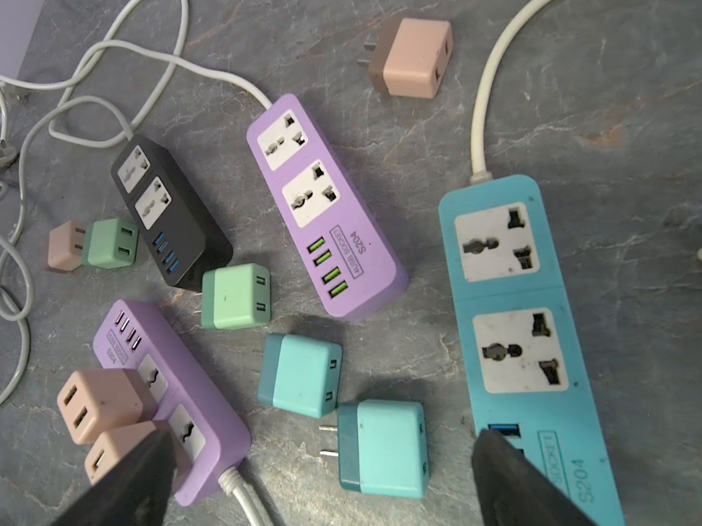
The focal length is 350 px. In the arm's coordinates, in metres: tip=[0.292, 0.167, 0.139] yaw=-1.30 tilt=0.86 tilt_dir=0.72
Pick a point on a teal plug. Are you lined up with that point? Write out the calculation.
Teal plug: at (381, 453)
Where the gripper would land, going straight down: (408, 405)
Error right in the picture ≈ -0.015 m
Error up in the picture ≈ -0.022 m
Picture right, in the arm's axes = (cos(yaw), sin(yaw)) = (cos(-1.30), sin(-1.30)) = (0.267, -0.964)
Picture up, in the arm's axes = (-sin(yaw), cos(yaw)) = (0.964, 0.267)
Move = error right × picture right + error up × picture up = -0.015 × (0.267, -0.964) + (-0.022) × (0.964, 0.267) = (-0.025, 0.009) m
New position = tip + move = (0.292, 0.167) + (-0.025, 0.009) = (0.267, 0.176) m
Length of the move = √((-0.025)² + 0.009²) = 0.027 m
Lined up (within 0.02 m)? 0.027 ≥ 0.02, so no
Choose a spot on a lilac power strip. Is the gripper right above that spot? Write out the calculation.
Lilac power strip: at (349, 257)
Where the gripper would land, going straight down: (408, 405)
Error right in the picture ≈ -0.027 m
Error up in the picture ≈ 0.077 m
Picture right, in the arm's axes = (cos(yaw), sin(yaw)) = (cos(-1.30), sin(-1.30)) = (0.267, -0.964)
Picture up, in the arm's axes = (-sin(yaw), cos(yaw)) = (0.964, 0.267)
Move = error right × picture right + error up × picture up = -0.027 × (0.267, -0.964) + 0.077 × (0.964, 0.267) = (0.067, 0.047) m
New position = tip + move = (0.292, 0.167) + (0.067, 0.047) = (0.359, 0.214) m
Length of the move = √(0.067² + 0.047²) = 0.082 m
Lined up (within 0.02 m)? 0.082 ≥ 0.02, so no
